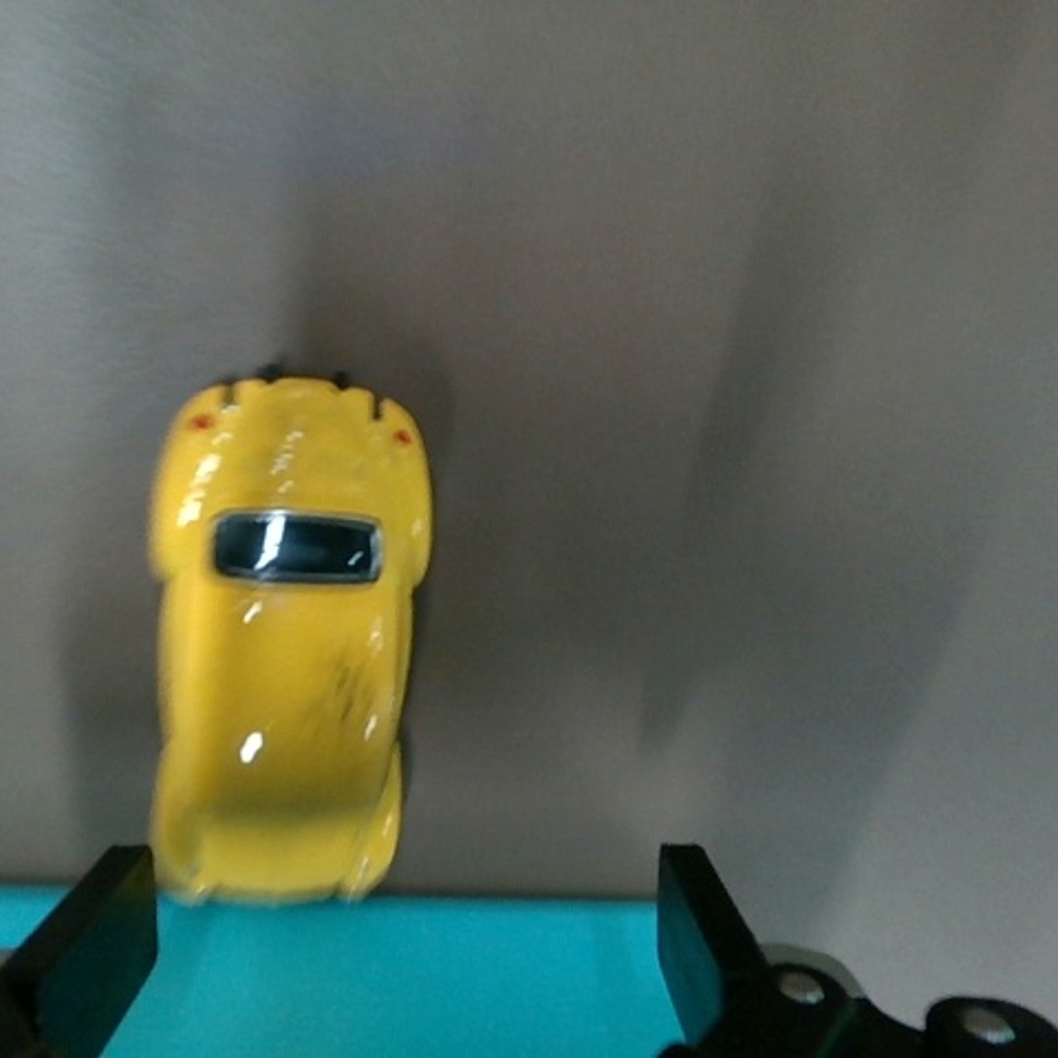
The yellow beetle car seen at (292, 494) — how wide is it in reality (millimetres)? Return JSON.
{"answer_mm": 43}
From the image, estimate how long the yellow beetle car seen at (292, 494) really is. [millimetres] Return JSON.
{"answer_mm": 93}
